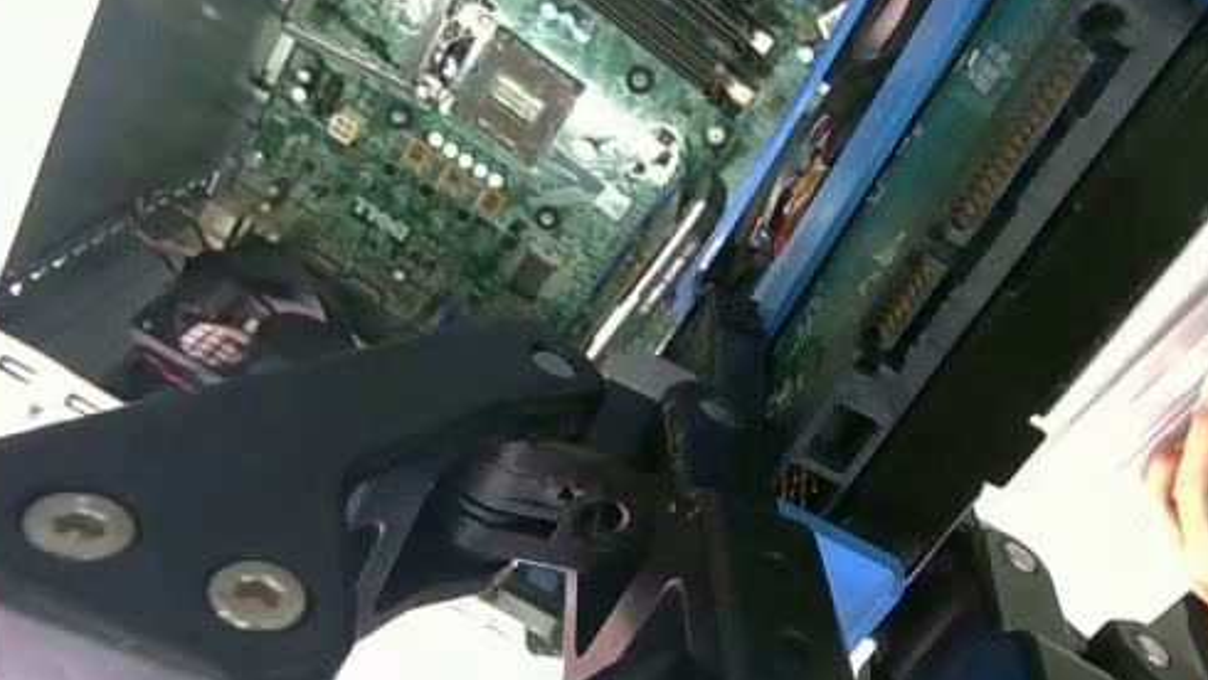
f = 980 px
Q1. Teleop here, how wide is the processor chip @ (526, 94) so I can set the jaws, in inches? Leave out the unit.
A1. 1.5

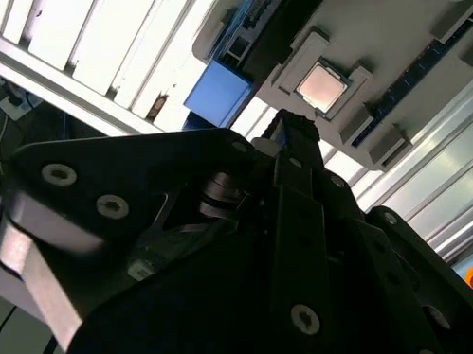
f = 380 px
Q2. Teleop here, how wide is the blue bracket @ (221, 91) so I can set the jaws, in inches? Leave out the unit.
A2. 0.8

